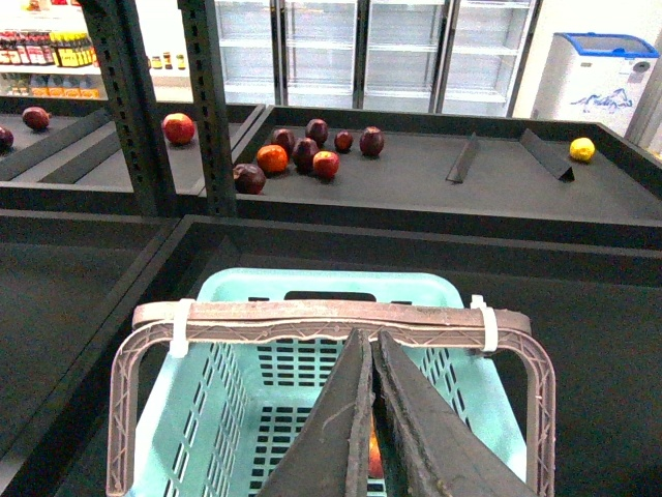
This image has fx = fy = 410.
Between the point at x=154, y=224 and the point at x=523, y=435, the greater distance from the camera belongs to the point at x=154, y=224.
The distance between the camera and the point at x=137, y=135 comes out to 75.8cm.
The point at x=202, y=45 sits 65.7cm from the camera.
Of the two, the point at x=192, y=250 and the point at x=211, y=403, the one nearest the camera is the point at x=211, y=403.
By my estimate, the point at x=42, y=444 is 44.3cm from the camera.
